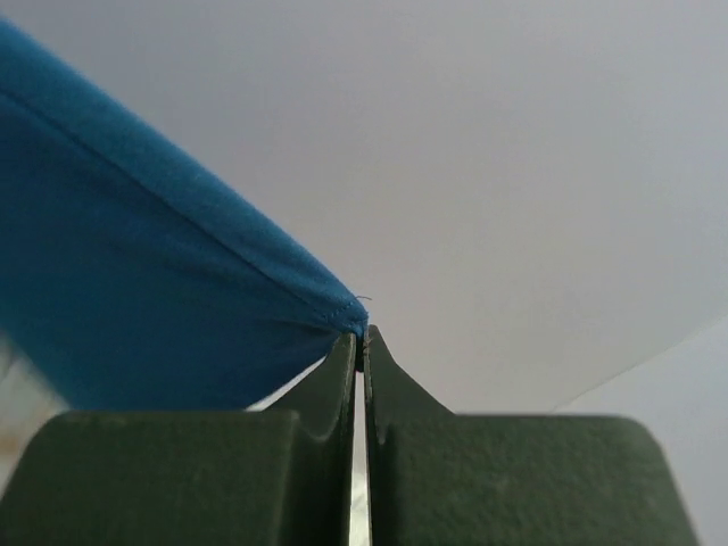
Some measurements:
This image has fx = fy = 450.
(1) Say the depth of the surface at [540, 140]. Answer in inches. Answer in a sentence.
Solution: The distance from the camera to the surface at [540, 140] is 15.9 inches.
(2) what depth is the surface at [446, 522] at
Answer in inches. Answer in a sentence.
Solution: The distance between the camera and the surface at [446, 522] comes out to 1.1 inches.
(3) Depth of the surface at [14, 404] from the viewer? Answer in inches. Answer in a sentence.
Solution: The surface at [14, 404] sits 18.8 inches from the camera.
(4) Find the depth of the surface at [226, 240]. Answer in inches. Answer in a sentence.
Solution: The surface at [226, 240] is at a depth of 4.7 inches.
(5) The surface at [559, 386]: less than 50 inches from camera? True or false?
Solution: True
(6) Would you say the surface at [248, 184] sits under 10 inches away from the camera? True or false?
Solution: False
